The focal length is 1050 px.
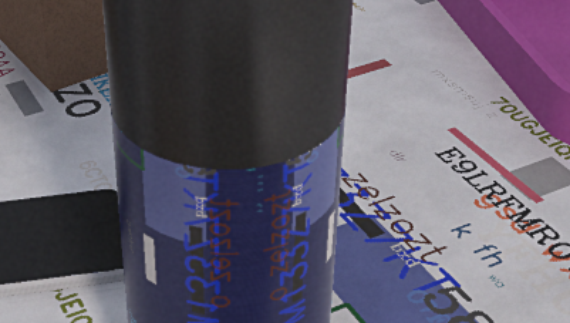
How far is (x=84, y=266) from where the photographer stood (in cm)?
53.1

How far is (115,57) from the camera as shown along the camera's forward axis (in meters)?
0.356

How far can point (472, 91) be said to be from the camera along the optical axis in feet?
2.246

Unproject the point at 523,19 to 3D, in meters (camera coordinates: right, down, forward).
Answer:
(0.166, -0.100, 0.755)

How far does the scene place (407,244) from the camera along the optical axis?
1.859 ft

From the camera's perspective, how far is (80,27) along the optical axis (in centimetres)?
65.8

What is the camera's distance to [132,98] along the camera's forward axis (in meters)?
0.357

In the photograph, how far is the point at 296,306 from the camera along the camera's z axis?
0.412m

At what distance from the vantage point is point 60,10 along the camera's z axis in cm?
64.2

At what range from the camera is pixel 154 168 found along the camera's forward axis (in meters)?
0.368
